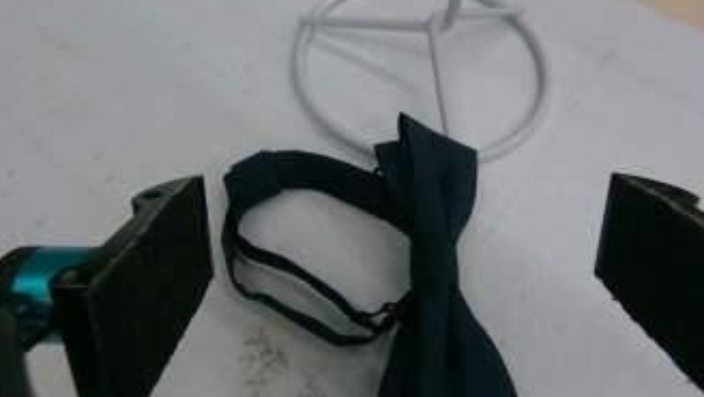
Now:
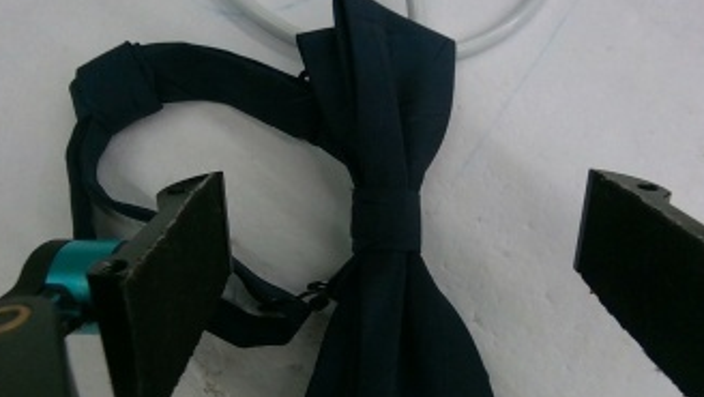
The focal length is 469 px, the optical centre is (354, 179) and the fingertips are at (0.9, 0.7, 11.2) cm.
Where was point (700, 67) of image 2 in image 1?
[659, 167]
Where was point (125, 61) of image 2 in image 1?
[262, 160]
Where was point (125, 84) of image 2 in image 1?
[261, 175]
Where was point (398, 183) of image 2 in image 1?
[441, 237]
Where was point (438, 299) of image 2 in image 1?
[472, 319]
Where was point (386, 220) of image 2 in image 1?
[435, 262]
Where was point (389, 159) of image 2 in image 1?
[435, 222]
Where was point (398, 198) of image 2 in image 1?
[442, 247]
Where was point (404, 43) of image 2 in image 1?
[443, 151]
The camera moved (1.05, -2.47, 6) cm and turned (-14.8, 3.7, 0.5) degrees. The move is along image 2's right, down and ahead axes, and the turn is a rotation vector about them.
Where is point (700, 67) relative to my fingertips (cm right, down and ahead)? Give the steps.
In image 1: (659, 167)
Lens distortion: small
With the camera's turn undone = (659, 167) rotated by (14.8, -3.7, -0.5) degrees = (628, 43)
Shift in x = 628 - 700 = -72 px
Pixels from centre = 628 - 354 = 274 px
Depth = (focal length × move right - pixels from centre × move ahead) / shift = (469 × 1.05 - 274 × 6) / (-72) = (492.45 - 1644) / (-72) = -1151.55 / (-72) = 16.0 cm
Right of the camera ≈ 12.0 cm
Down from the camera ≈ -3.9 cm
From the fingertips = (right, down, depth) - fingertips = (12.0, -3.9, 16.0) - (0.9, 0.7, 11.2) = (11.1, -4.6, 4.8) cm
Would closing now pinch that exact spot? no
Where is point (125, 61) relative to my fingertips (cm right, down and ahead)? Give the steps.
In image 1: (262, 160)
Lens distortion: small
With the camera's turn undone = (262, 160) rotated by (14.8, -3.7, -0.5) degrees = (224, 34)
Shift in x = 224 - 125 = 99 px
Pixels from centre = 224 - 354 = -130 px
Depth = (focal length × move right - pixels from centre × move ahead) / shift = (469 × 1.05 - (-130) × 6) / 99 = (492.45 - (-780)) / 99 = 1272.45 / 99 = 12.9 cm
Right of the camera = (x - centre x) × depth / focal length = (125 - 354) × 12.9 / 469 = -6.3 cm
Down from the camera = (y - centre y) × depth / focal length = (61 - 179) × 12.9 / 469 = -3.2 cm
From the fingertips = (right, down, depth) - fingertips = (-6.3, -3.2, 12.9) - (0.9, 0.7, 11.2) = (-7.2, -3.9, 1.7) cm
Would closing now pinch that exact spot? no
